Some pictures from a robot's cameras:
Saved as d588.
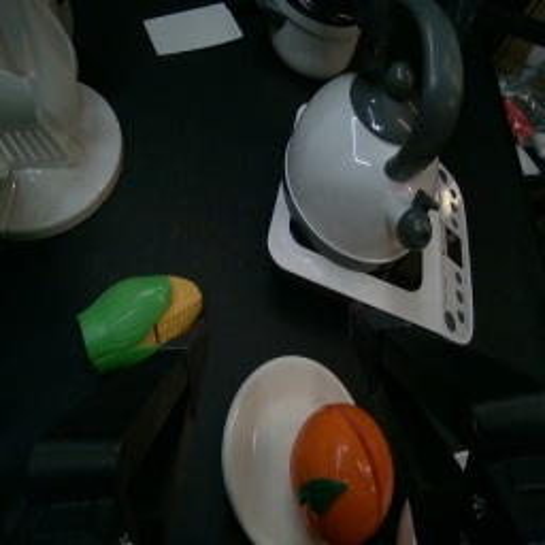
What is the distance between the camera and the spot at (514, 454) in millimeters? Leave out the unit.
72
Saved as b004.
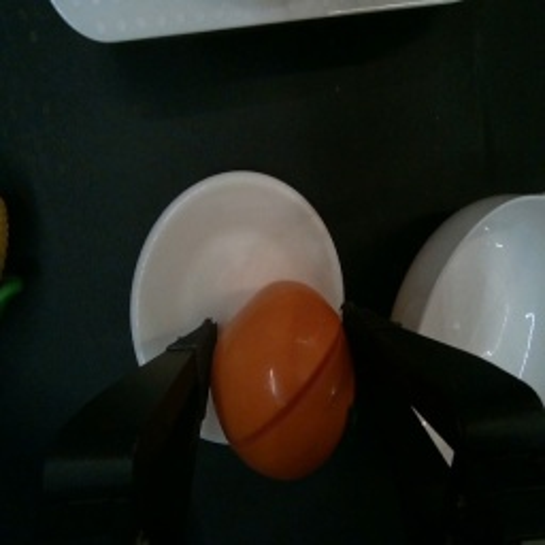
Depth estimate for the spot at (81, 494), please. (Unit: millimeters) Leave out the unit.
68
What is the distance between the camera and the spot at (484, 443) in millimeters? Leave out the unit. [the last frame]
71
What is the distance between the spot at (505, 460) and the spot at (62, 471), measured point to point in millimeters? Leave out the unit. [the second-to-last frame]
94
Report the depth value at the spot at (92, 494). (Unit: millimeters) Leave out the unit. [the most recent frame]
68
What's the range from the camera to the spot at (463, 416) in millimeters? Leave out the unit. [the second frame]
72
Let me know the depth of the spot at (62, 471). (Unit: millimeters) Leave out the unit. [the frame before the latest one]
68
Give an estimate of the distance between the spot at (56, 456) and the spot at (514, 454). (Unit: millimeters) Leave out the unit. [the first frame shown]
98
